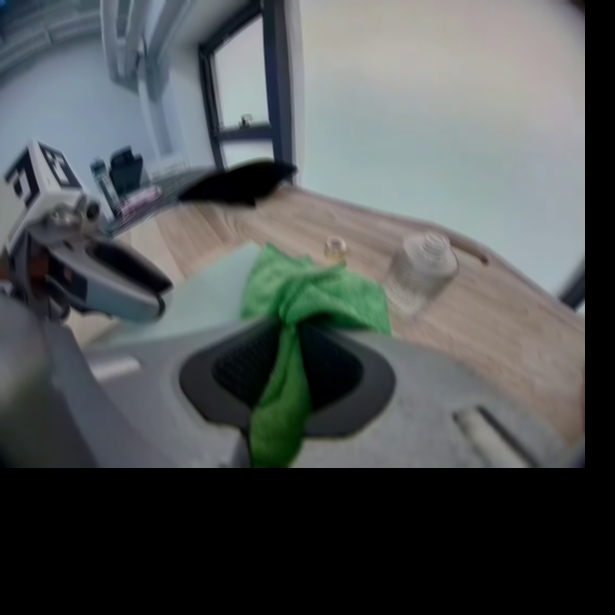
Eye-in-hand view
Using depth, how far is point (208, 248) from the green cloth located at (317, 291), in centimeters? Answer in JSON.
{"value_cm": 23.7}
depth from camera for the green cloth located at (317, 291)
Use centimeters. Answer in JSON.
{"value_cm": 10.5}
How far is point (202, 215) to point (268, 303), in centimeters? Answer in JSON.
{"value_cm": 34.6}
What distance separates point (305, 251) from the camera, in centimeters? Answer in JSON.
{"value_cm": 25.8}
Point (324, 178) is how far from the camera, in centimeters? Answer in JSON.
{"value_cm": 87.2}
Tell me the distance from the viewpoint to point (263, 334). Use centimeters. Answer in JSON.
{"value_cm": 8.0}
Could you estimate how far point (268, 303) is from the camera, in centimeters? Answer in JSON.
{"value_cm": 11.4}
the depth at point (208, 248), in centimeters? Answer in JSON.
{"value_cm": 27.3}
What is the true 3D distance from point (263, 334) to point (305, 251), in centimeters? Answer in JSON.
{"value_cm": 18.3}
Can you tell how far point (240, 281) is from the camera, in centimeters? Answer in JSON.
{"value_cm": 14.4}
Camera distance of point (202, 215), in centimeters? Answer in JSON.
{"value_cm": 37.5}
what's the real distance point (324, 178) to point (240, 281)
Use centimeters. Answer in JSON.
{"value_cm": 84.0}
